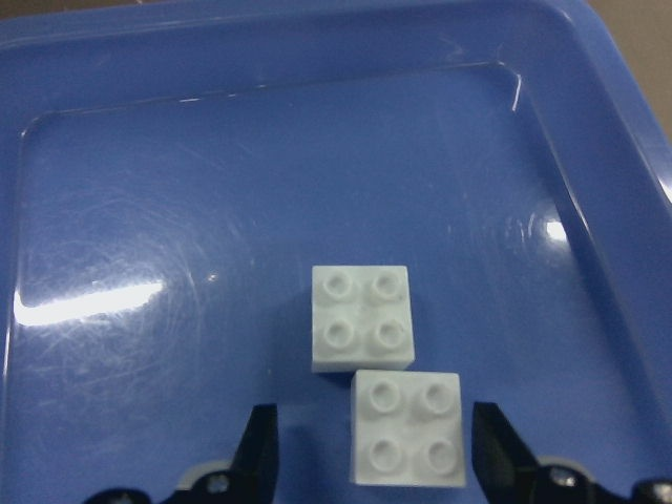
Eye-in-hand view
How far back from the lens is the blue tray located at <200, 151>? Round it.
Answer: around 20 cm
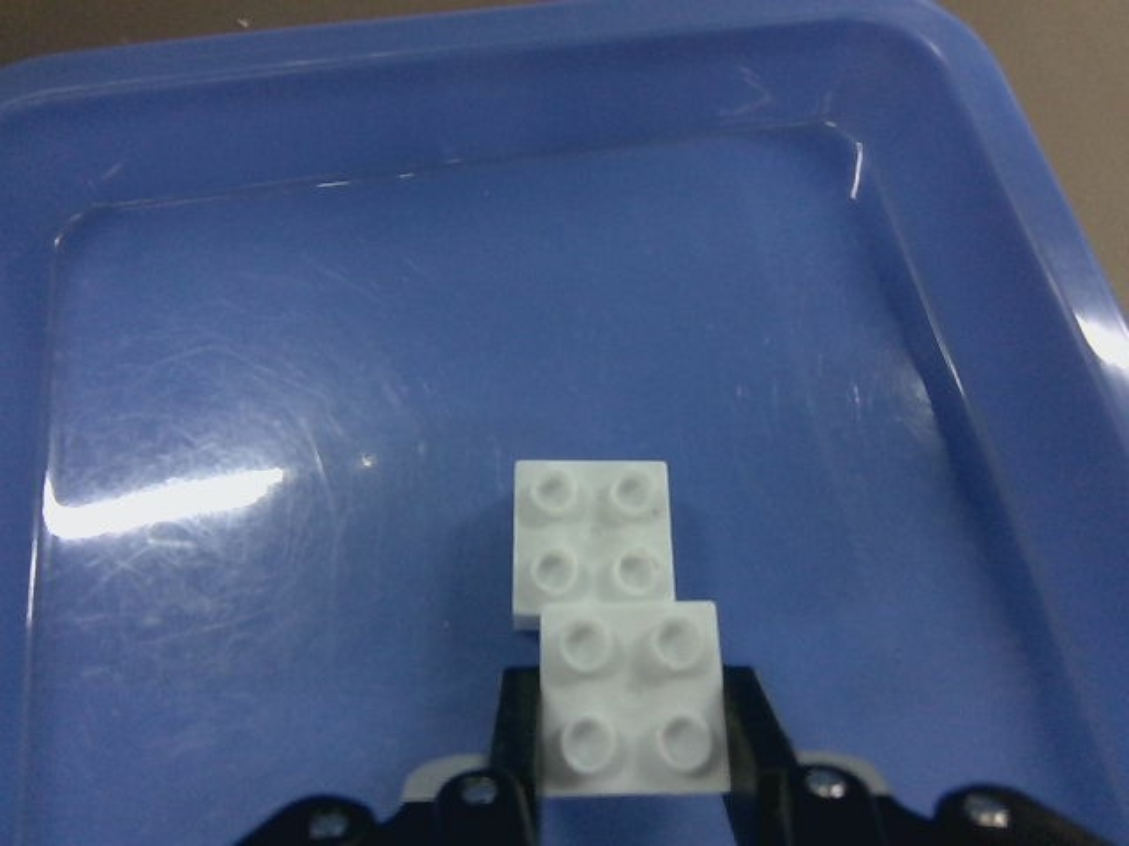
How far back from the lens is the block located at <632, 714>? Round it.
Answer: around 14 cm
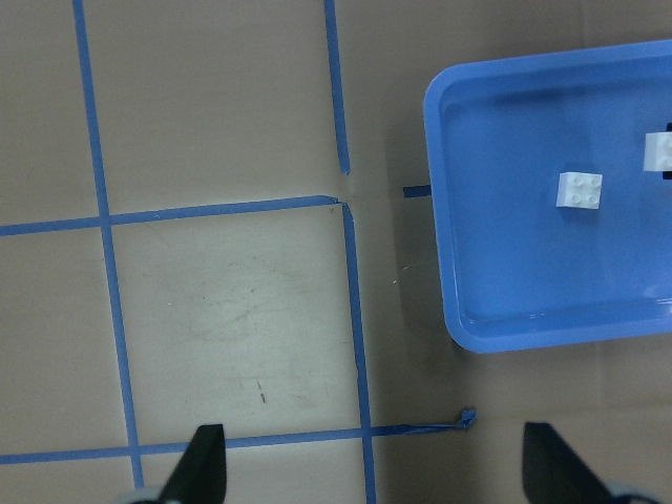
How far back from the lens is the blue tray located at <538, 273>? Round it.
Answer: around 48 cm
